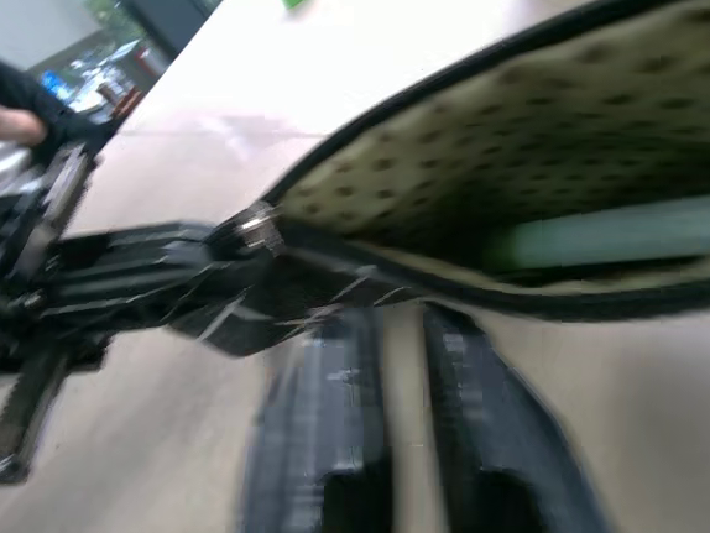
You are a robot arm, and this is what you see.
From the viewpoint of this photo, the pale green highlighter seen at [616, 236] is 0.088 meters away.
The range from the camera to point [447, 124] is 0.082 meters.
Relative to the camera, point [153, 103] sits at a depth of 0.584 meters.
